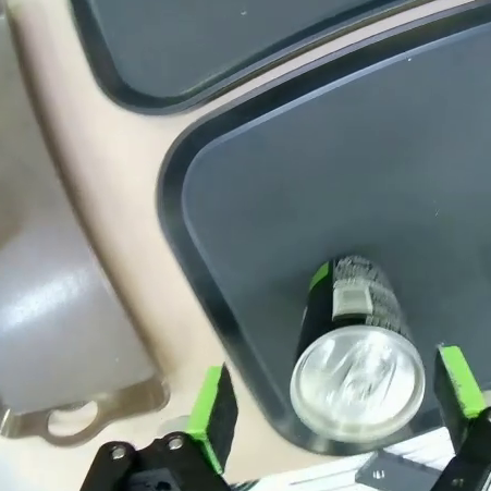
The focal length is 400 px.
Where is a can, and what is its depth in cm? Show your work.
Pixel: (359, 377)
Edges: (301, 339), (422, 362)
Span in the image = √((422 − 301)² + (362 − 339)²) = 123 px
True span ≈ 4.8 cm
Depth = focal length × true span / span in the image = 400 × 4.8 / 123 = 15.6 cm
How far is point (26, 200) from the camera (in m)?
0.262
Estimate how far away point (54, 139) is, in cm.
24.8
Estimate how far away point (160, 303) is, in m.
0.272
